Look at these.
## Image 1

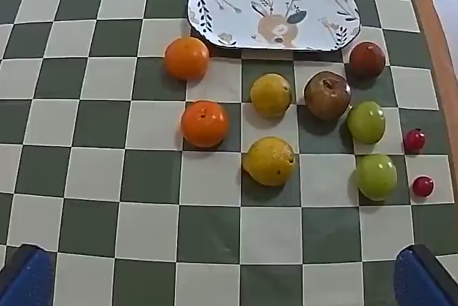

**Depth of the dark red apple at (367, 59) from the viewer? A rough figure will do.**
about 559 mm

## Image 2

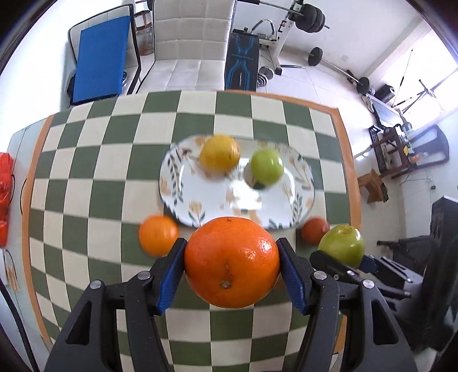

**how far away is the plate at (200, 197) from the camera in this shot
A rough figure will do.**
about 282 mm

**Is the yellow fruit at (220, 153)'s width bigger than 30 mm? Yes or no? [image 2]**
yes

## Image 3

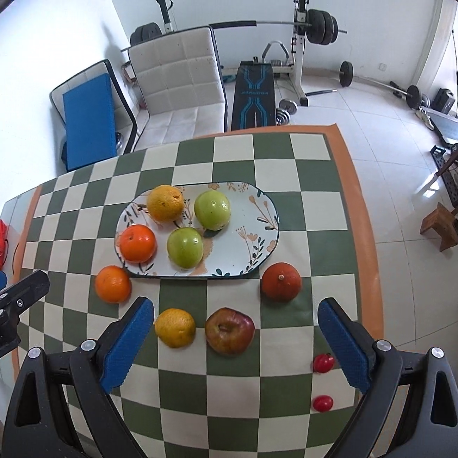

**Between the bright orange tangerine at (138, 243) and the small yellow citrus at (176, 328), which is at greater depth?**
the bright orange tangerine

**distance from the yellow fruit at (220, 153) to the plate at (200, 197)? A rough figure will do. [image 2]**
about 81 mm

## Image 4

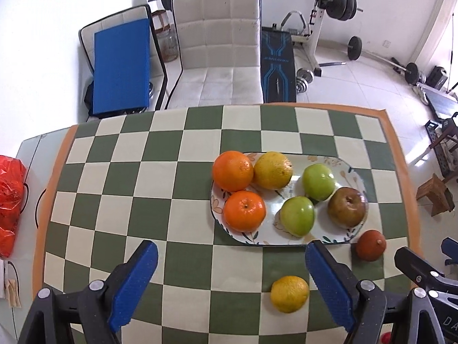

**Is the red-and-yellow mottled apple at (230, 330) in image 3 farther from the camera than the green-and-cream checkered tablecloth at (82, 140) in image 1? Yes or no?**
no

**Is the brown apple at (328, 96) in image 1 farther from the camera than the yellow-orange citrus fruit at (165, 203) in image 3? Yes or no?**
yes

